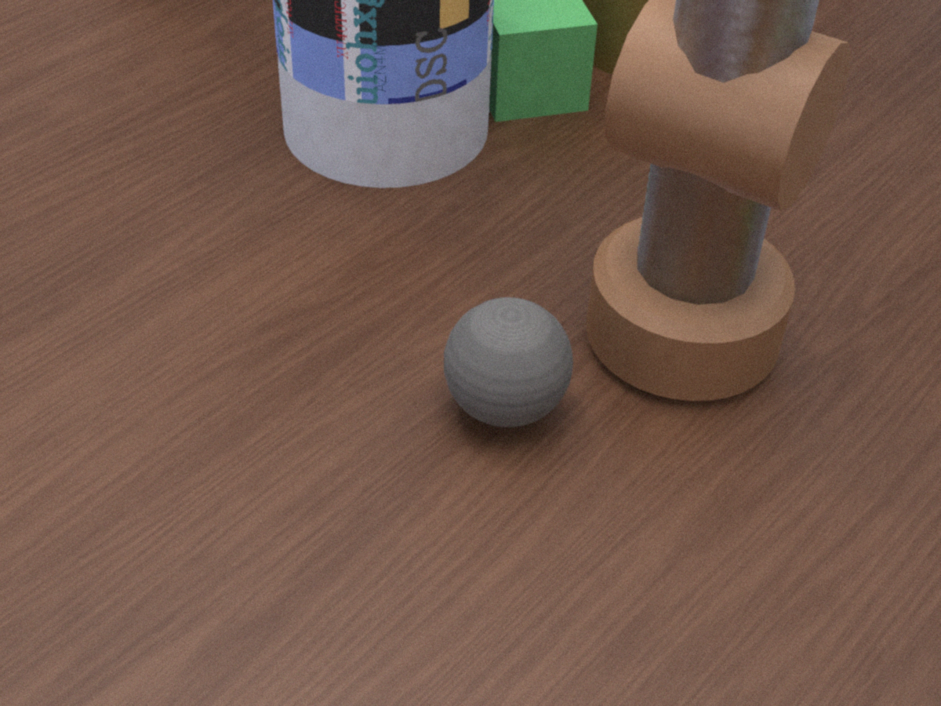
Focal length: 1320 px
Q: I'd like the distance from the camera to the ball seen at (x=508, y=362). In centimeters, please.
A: 41.4
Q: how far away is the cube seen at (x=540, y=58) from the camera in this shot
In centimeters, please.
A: 55.8
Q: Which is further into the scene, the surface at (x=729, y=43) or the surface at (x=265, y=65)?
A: surface at (x=265, y=65)
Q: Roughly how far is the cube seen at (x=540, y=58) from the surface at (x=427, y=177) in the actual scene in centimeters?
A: 7.3
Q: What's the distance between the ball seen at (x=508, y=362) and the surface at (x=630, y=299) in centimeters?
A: 5.3
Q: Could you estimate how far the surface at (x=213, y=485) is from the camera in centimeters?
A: 42.1
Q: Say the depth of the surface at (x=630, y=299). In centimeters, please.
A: 43.9
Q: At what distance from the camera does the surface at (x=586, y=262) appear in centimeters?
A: 50.7
